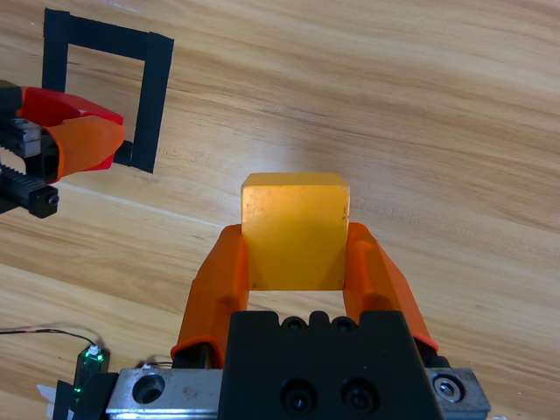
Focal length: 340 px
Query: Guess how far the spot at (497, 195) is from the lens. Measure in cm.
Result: Approximately 25.2 cm.
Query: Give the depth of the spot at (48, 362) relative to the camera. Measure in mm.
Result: Approximately 334 mm.
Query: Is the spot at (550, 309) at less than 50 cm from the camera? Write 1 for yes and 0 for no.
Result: 1
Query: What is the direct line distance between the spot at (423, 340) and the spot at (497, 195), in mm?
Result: Approximately 210 mm.
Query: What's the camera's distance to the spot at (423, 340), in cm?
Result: Approximately 8.9 cm.
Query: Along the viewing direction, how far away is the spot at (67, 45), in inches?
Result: Approximately 10.2 in.
